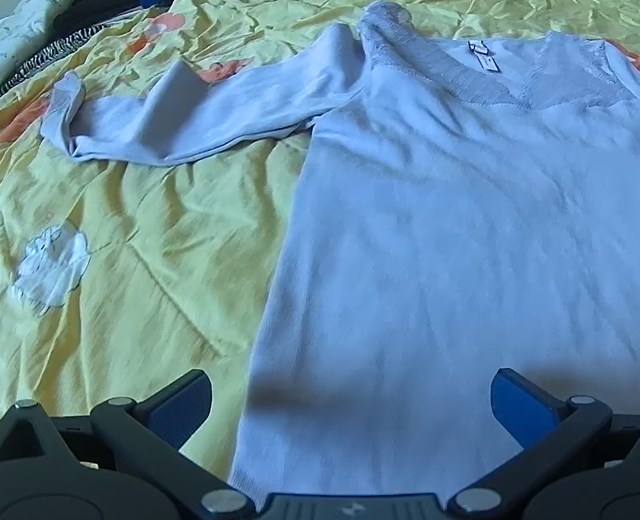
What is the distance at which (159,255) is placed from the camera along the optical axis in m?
0.229

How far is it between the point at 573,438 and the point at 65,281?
25.7cm

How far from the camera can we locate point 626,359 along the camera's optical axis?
153 millimetres

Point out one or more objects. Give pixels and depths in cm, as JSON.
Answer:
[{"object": "yellow bedspread", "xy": [96, 262], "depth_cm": 23.2}]

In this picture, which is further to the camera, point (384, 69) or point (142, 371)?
point (384, 69)

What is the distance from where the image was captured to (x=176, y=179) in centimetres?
27.5

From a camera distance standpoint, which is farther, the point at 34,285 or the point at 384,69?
the point at 384,69

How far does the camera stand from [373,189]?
0.775ft

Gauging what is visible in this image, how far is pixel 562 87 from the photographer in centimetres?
29.7

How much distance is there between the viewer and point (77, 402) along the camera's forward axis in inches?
6.98

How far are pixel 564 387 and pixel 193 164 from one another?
0.853 ft

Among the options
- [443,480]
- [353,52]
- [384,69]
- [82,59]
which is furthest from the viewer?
[82,59]

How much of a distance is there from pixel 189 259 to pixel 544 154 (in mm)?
224

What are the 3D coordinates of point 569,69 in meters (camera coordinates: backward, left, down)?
(-0.322, -0.225, -0.178)

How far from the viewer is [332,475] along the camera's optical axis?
5.76 inches

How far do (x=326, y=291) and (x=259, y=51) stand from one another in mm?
309

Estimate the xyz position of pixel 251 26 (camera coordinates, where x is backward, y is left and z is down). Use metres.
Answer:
(-0.461, 0.086, -0.278)

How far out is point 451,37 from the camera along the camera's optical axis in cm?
38.9
